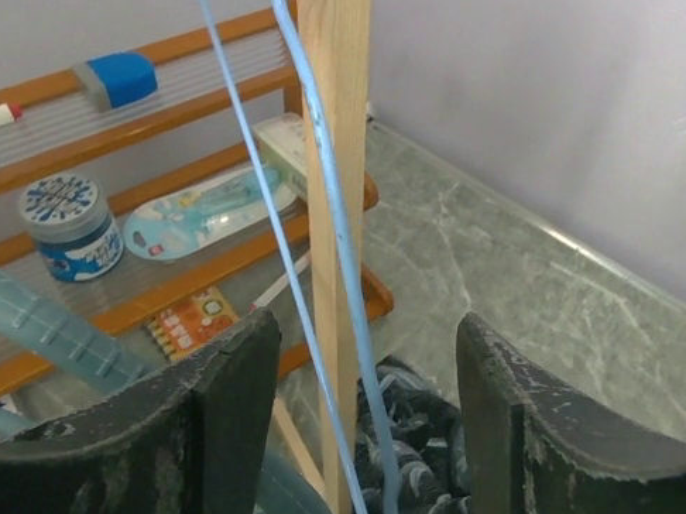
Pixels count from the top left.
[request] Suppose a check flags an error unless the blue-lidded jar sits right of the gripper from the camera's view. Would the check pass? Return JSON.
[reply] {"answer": "no"}
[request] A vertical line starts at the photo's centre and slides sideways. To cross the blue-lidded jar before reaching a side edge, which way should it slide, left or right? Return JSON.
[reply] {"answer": "left"}
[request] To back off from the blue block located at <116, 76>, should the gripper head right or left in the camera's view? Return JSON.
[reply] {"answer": "right"}
